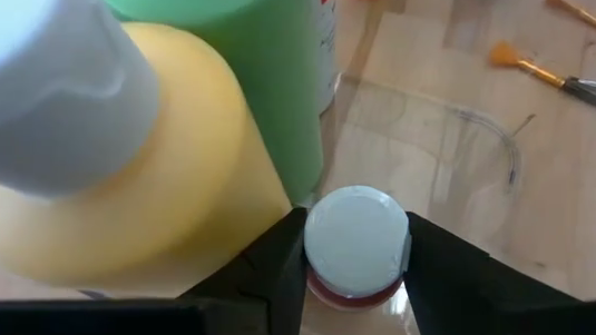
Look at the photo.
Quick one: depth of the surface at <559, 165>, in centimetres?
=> It's roughly 19.4 centimetres from the lens.
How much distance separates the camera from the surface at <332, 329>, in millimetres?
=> About 175 millimetres.
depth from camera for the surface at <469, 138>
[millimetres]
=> Looks like 205 millimetres.
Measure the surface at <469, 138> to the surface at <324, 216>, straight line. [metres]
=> Straight line: 0.152 metres.
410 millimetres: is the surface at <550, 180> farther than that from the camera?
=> No
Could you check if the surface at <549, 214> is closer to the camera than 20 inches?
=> Yes
